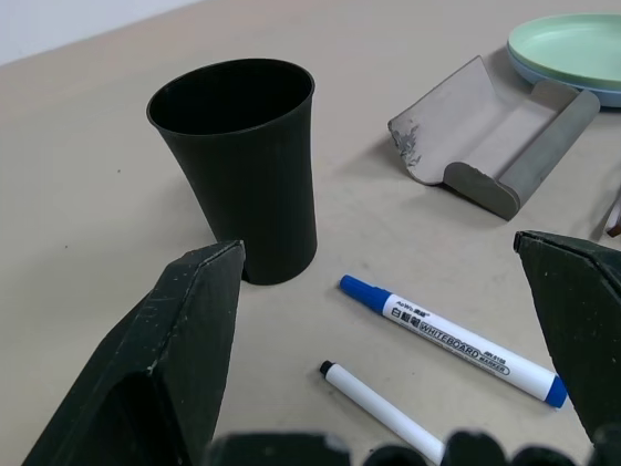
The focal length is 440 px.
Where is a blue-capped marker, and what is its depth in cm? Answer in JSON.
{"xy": [525, 374], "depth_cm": 19.7}
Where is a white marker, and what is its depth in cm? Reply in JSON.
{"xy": [431, 448], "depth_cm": 17.9}
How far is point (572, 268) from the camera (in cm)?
8.2
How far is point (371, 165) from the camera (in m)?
0.342
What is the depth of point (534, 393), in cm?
19.6
